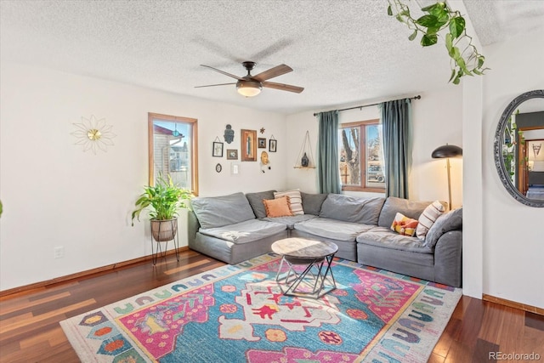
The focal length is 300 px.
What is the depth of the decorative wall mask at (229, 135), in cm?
509.2
